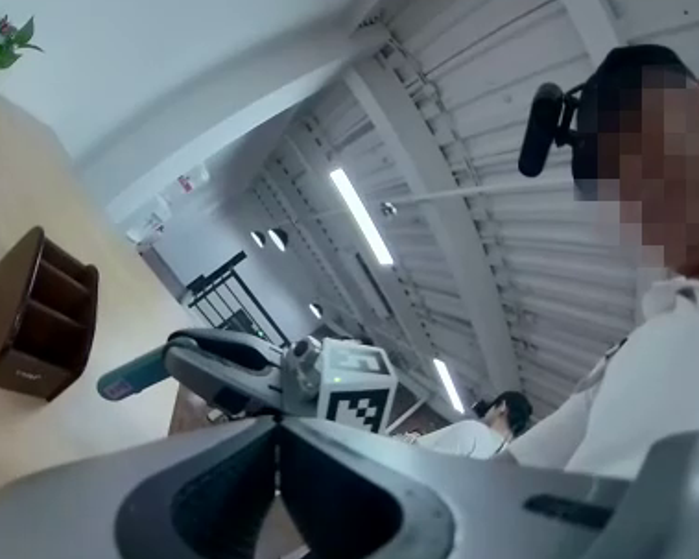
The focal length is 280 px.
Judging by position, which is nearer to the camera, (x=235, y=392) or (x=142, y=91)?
(x=235, y=392)

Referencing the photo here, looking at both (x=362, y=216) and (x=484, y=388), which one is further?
(x=484, y=388)

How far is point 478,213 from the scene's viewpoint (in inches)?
94.71

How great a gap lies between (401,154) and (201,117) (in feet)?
4.886

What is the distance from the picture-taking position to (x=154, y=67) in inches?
31.73

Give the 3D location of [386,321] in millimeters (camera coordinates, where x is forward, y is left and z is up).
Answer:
(4705, -623, -705)

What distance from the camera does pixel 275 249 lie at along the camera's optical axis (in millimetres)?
4389

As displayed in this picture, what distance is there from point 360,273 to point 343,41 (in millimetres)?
3235

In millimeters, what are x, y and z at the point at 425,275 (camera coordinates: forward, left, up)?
(3804, -1017, 50)

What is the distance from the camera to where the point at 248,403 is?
19.5cm

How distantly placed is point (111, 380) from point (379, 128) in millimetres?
2363

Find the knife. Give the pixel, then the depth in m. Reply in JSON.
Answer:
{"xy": [128, 375], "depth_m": 0.178}

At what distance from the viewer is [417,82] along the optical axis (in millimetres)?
1913

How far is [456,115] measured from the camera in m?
1.918

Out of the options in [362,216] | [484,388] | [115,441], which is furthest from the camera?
[484,388]

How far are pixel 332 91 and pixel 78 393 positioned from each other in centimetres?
323.8

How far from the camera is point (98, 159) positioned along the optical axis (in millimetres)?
1013

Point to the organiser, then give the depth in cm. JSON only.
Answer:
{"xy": [37, 314], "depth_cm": 16.7}

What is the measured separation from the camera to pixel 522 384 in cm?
336.5
